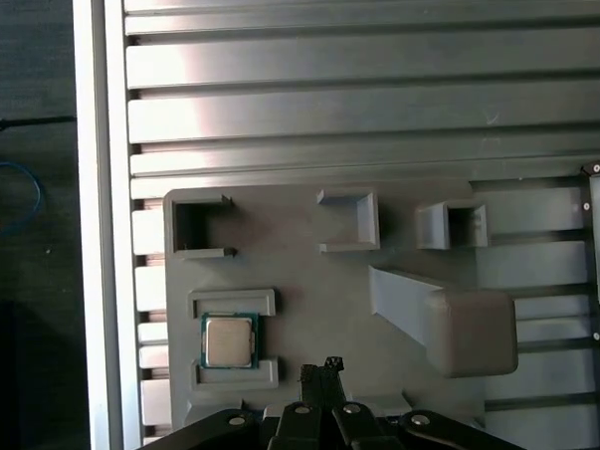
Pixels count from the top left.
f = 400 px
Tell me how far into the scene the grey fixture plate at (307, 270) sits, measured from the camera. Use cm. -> Roughly 27.6 cm.
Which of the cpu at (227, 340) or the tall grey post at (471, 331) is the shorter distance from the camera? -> The tall grey post.
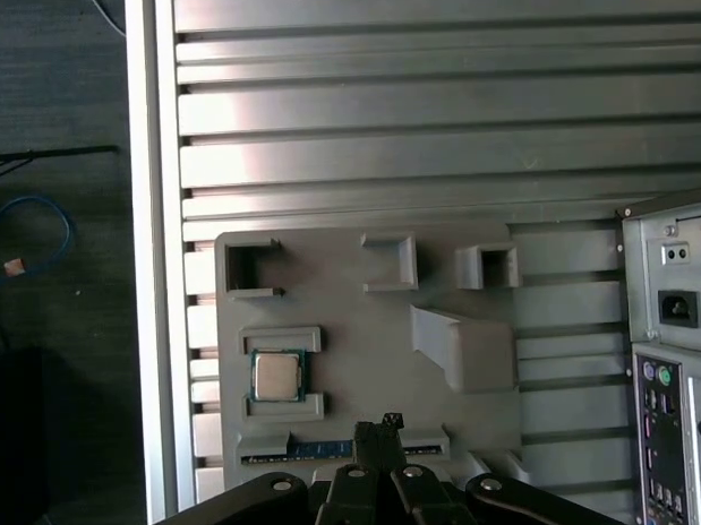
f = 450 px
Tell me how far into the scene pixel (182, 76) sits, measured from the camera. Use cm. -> Roughly 34.0 cm.
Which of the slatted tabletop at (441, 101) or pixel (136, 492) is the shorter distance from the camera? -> The slatted tabletop at (441, 101).
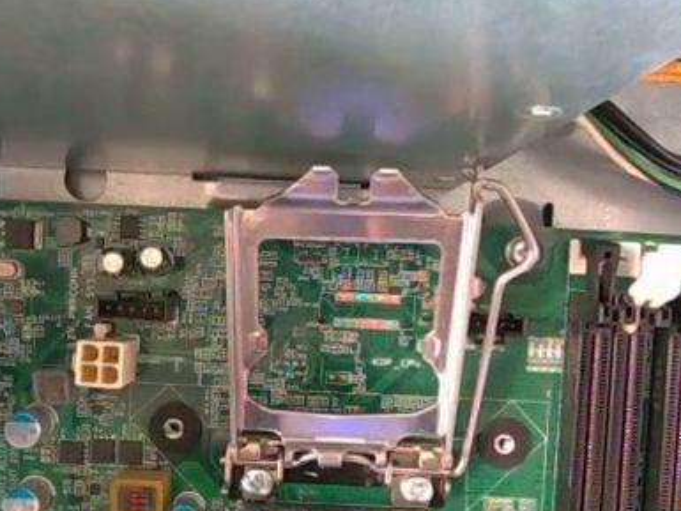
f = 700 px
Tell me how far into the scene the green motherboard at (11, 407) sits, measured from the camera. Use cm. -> Roughly 15.3 cm.
